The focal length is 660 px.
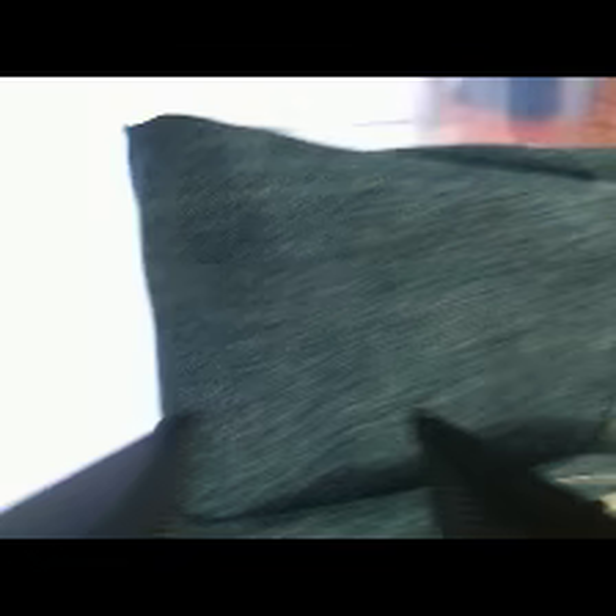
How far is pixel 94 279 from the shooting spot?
0.722 feet

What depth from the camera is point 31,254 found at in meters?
0.207

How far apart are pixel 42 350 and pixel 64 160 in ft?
0.198

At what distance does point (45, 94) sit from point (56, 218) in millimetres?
37

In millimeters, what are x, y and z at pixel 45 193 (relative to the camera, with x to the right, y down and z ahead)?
(-75, -39, 204)

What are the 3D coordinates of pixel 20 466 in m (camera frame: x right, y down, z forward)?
(-0.085, 0.047, 0.210)

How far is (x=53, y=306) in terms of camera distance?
21.4 cm

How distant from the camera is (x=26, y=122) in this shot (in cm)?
19.9

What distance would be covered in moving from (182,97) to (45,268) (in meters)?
0.074

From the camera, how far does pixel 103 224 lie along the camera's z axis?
0.216 meters

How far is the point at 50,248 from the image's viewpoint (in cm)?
21.0

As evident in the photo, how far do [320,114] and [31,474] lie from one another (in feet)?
0.559

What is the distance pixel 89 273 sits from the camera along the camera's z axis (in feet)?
0.720

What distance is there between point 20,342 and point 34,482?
4.6cm

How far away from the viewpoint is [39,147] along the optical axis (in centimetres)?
20.2

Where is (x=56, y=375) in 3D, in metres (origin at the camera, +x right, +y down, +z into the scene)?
(-0.074, 0.018, 0.213)

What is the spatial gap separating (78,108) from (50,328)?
0.231 feet

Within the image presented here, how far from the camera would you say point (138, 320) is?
22.8 cm
